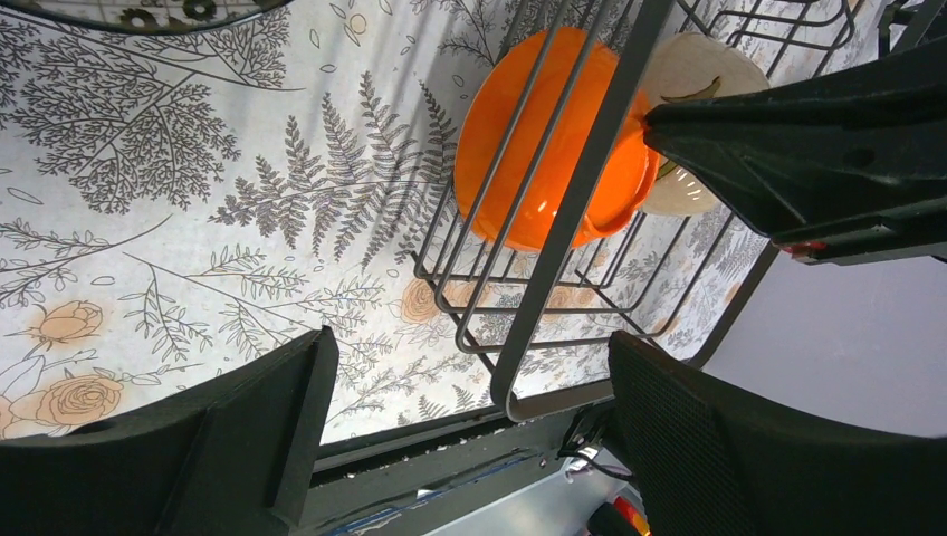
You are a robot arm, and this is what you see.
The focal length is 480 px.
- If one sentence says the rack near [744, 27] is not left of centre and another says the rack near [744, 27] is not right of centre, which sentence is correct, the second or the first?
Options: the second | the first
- the first
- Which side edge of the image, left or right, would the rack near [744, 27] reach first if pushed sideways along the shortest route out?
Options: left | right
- right
